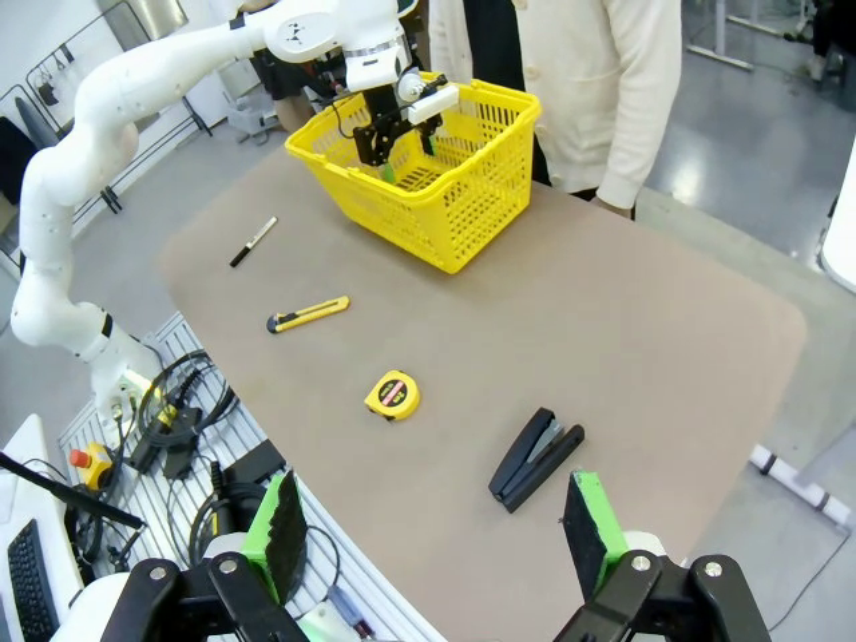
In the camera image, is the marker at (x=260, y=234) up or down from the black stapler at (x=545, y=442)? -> up
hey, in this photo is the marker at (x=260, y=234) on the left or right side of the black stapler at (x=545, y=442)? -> left
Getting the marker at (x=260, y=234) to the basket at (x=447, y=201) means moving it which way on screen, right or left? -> right
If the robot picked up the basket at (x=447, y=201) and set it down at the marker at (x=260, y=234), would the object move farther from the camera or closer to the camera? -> farther
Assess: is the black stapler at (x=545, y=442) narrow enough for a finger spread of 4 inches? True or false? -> true
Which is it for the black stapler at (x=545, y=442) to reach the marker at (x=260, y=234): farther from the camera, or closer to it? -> farther
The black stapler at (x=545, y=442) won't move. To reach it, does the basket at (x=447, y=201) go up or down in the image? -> down
